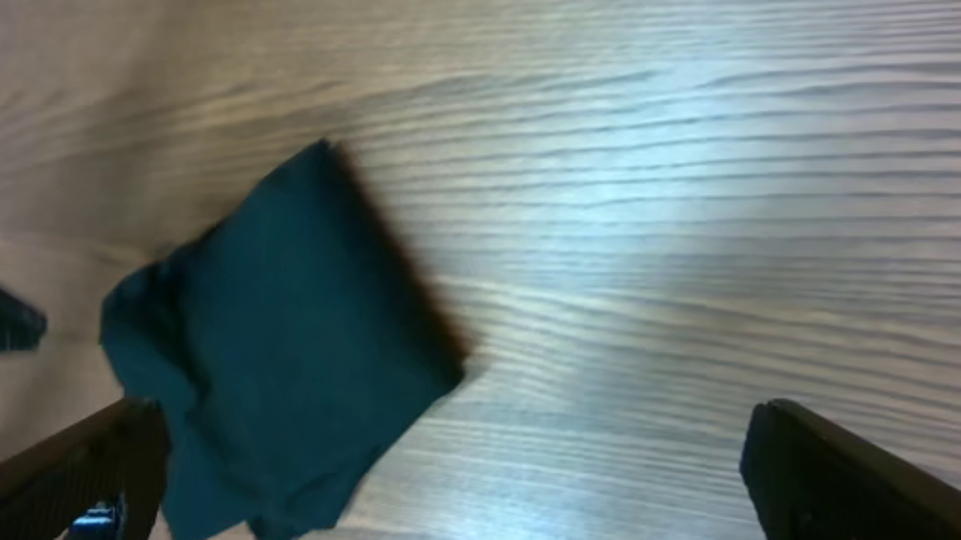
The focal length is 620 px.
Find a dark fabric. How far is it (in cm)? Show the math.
Location: (272, 330)
Edges: (192, 243), (348, 498)
Size in pixels = √((348 - 192)² + (498 - 243)²) = 299 px
Actual size ≈ 19.8 cm
Depth = focal length × actual size / size in pixels = 620 × 19.8 / 299 = 41.1 cm
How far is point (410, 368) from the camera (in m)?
0.354
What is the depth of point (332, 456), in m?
0.378
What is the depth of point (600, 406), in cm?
34.6
